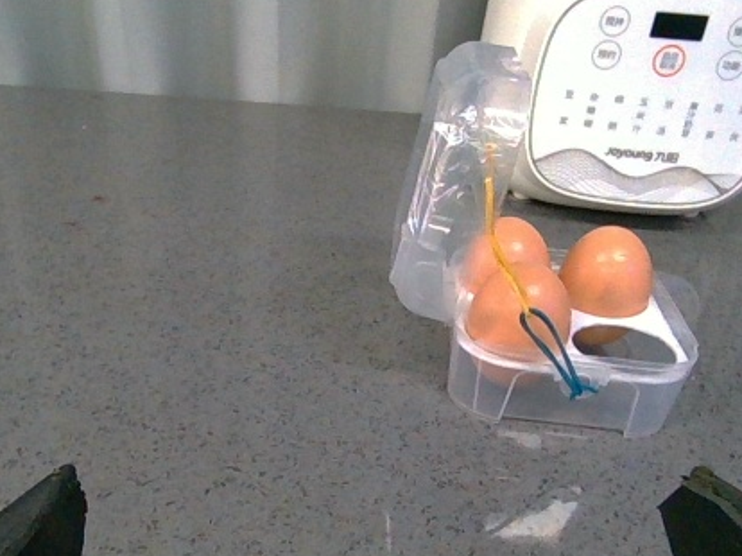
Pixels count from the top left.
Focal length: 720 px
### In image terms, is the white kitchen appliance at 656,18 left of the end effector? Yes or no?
no

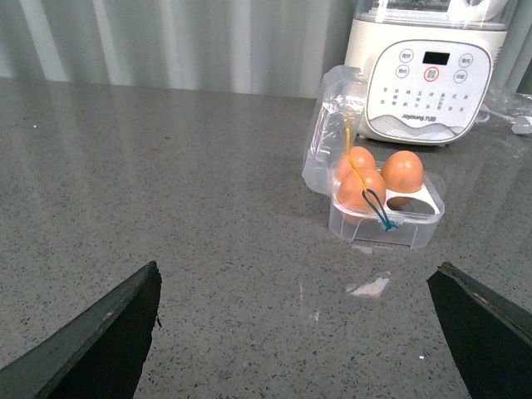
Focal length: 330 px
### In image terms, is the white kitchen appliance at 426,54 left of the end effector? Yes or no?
no

